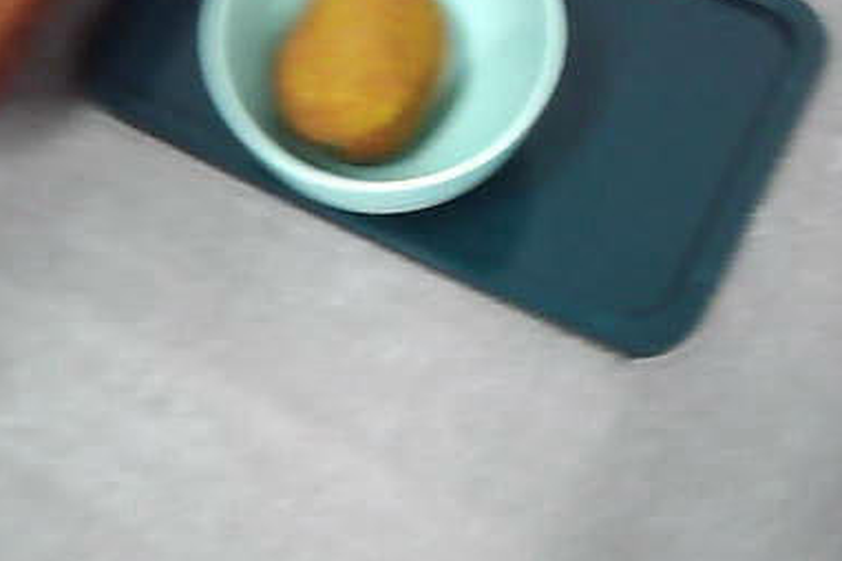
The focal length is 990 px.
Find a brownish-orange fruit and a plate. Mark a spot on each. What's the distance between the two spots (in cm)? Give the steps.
Brownish-orange fruit: at (361, 62), depth ≈ 35.3 cm
Plate: at (664, 184), depth ≈ 38.2 cm
Offset across the image ≈ 12.2 cm
Depth offset = 38.2 - 35.3 = 2.9 cm
Total distance = √(offset across the image² + depth offset²) = √(12.2² + 2.9²) = 12.5 cm
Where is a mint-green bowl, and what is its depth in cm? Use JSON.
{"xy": [511, 7], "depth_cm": 36.1}
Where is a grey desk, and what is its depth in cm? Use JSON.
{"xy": [288, 520], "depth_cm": 36.3}
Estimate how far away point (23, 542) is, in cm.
36.6
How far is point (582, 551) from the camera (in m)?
0.35
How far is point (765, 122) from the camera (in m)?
0.38
